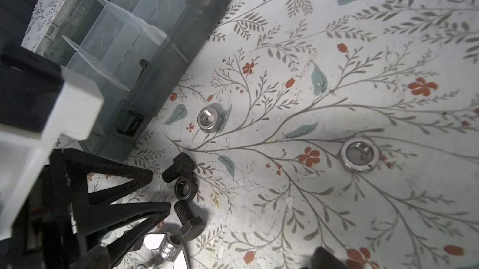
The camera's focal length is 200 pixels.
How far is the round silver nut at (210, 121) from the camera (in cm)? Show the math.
Real size ~ 2.8 cm
Opposite edges: (202, 108), (216, 131)
Size in pixels = sqrt((216 - 202)**2 + (131 - 108)**2) = 27 px
Depth = focal length * real size / size in pixels = 200 * 2.8 / 27 = 20.7 cm
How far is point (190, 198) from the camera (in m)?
0.204
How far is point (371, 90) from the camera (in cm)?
16.3
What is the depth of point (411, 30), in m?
0.161
